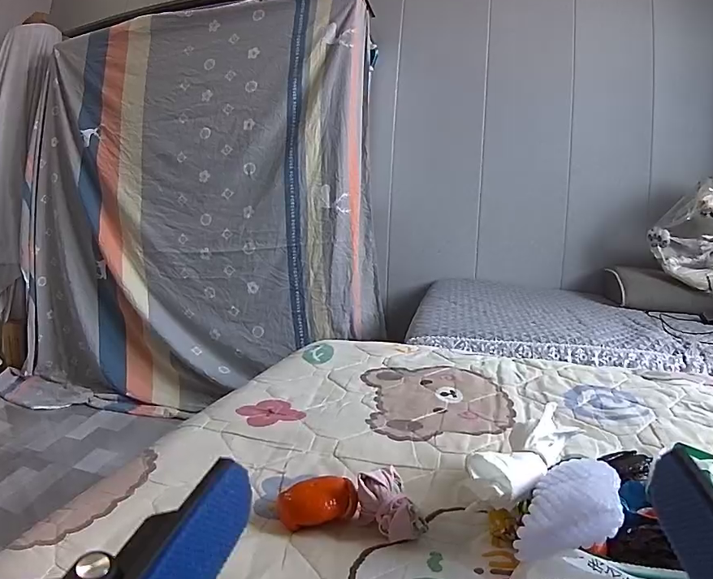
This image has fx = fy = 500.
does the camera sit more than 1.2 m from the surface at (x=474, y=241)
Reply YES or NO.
YES
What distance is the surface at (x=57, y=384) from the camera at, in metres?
2.050 m
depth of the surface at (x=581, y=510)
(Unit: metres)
0.226 m
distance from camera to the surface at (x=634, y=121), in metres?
1.946 m
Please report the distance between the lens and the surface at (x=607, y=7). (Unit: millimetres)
1873 mm
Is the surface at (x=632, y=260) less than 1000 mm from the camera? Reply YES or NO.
NO
